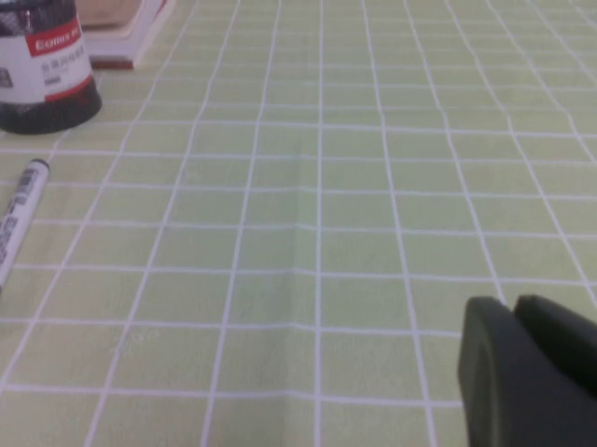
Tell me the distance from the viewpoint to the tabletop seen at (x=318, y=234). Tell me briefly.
335 mm from the camera.
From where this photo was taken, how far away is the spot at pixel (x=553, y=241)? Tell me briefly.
The spot at pixel (x=553, y=241) sits about 328 mm away.
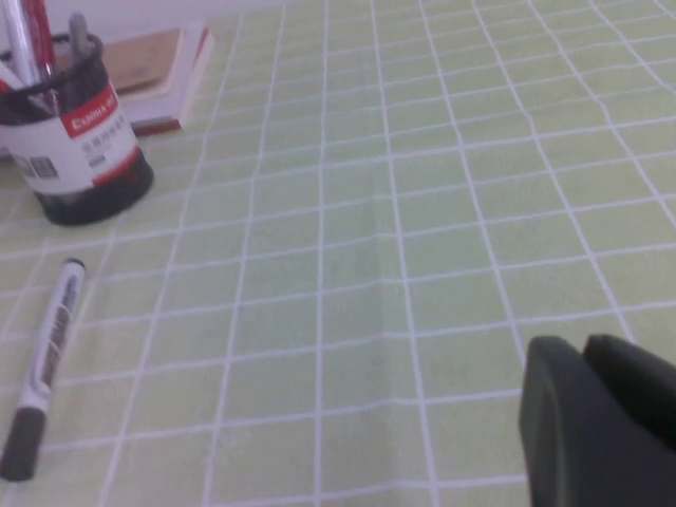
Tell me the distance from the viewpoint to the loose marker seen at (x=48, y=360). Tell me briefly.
334 mm from the camera.
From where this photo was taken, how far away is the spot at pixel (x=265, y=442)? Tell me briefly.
The spot at pixel (x=265, y=442) sits about 284 mm away.
